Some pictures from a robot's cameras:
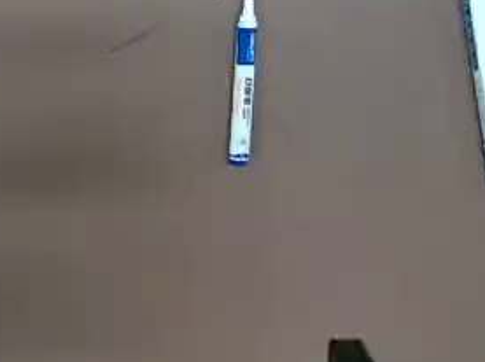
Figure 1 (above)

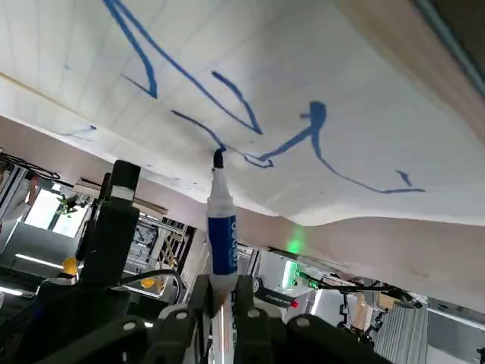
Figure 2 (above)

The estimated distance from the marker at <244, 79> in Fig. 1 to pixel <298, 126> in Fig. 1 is 6.1 centimetres.
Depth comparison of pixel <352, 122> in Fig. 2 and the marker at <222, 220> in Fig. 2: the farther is the marker at <222, 220> in Fig. 2.
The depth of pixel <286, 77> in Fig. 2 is 7.0 centimetres.
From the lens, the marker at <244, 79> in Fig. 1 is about 51.0 centimetres away.
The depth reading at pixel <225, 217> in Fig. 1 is 55.6 centimetres.
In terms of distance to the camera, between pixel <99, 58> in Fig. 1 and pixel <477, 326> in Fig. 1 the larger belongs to pixel <477, 326> in Fig. 1.
